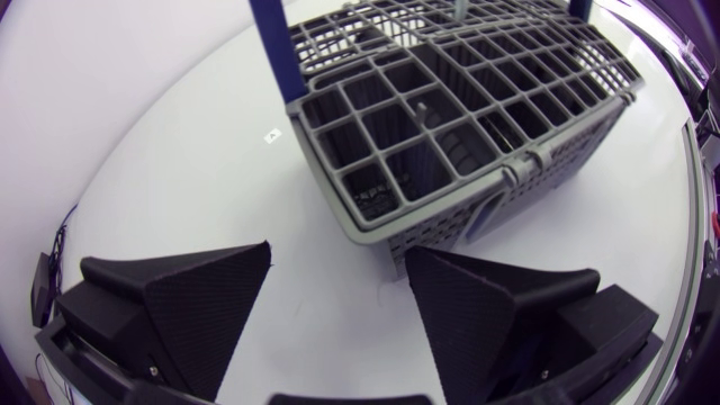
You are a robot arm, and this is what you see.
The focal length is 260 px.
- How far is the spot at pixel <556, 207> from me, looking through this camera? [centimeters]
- 16.1 centimeters
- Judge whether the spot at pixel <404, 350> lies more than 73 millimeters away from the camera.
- yes
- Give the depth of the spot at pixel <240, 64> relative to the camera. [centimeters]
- 37.6 centimeters
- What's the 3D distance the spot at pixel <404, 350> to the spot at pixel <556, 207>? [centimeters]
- 16.5 centimeters
